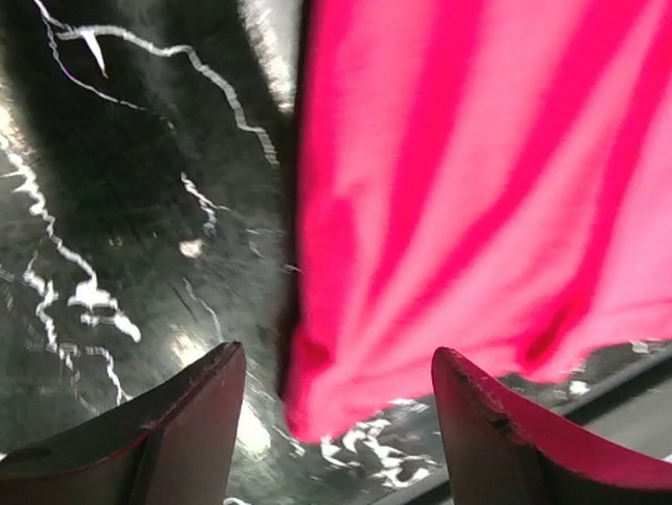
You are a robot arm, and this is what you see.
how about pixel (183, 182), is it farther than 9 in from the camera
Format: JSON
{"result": false}
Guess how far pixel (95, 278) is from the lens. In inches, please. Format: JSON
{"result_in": 6.0}
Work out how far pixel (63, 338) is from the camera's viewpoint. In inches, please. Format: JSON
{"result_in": 6.2}
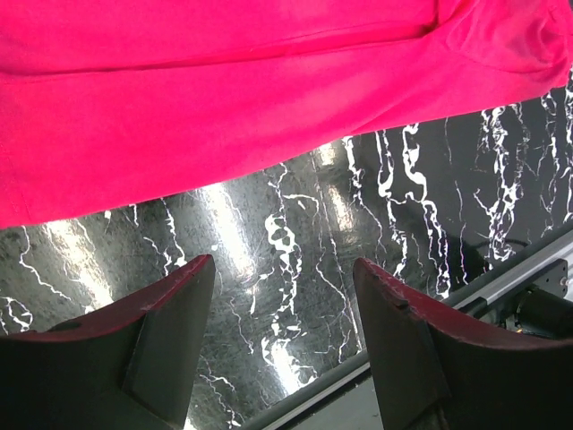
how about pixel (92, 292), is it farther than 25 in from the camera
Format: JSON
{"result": false}
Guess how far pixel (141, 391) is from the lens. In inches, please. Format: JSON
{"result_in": 3.1}
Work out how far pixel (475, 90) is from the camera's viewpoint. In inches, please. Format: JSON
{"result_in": 14.9}
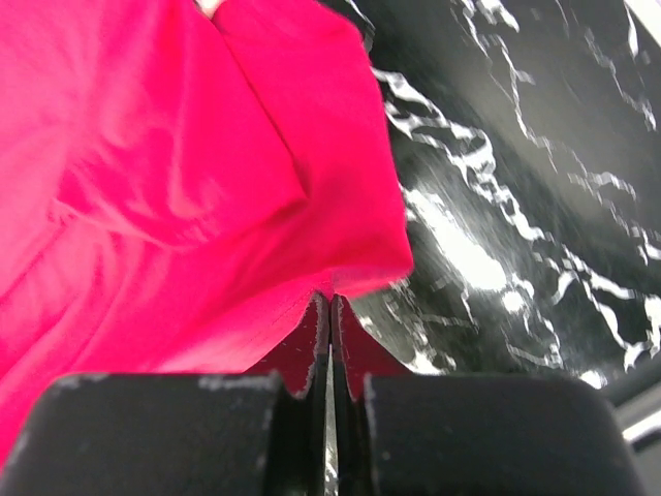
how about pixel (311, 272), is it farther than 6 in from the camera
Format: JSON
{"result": true}
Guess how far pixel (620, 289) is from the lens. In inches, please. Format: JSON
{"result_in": 10.7}
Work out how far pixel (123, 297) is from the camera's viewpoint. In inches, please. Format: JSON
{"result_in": 12.1}
